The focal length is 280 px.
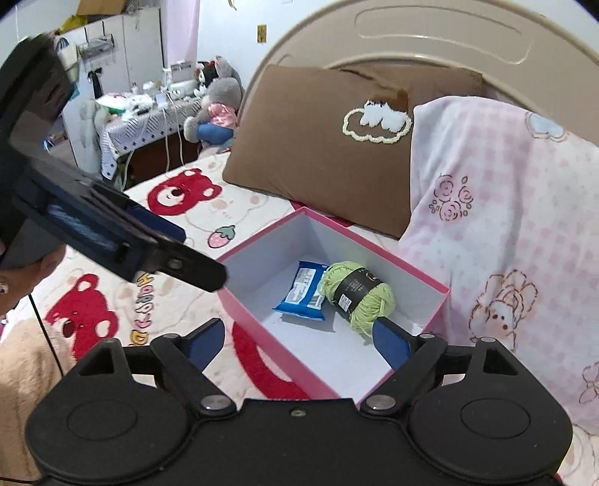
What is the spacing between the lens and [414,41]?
0.41 m

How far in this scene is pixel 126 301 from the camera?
1.587ft

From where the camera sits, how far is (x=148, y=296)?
497 mm

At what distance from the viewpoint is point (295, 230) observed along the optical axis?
0.50 meters

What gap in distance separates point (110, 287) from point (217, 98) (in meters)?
1.00

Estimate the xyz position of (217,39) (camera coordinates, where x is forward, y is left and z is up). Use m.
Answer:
(1.134, 0.438, 1.220)

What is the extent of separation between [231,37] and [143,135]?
0.66 metres

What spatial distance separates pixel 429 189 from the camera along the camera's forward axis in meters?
0.39

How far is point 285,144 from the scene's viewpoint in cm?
63.0

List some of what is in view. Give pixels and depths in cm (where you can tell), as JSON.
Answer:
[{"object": "brown rectangular pillow", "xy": [318, 157], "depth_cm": 57.5}, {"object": "open pink cardboard box", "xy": [261, 336]}, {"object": "pink-and-white checked fleece blanket", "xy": [516, 232], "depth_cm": 29.5}, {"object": "blue foil snack packet", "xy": [305, 294], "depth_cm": 45.6}, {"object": "cream bedspread", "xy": [195, 295]}]

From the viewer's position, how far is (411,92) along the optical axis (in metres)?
0.41

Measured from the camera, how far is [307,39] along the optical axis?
0.62 m

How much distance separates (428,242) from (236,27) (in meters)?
1.34

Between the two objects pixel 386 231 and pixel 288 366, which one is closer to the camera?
pixel 288 366

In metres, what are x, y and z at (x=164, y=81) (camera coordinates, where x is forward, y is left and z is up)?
(1.278, 0.792, 1.070)

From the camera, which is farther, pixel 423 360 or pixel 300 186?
pixel 300 186

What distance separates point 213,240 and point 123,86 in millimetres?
2718

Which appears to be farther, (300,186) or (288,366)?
(300,186)
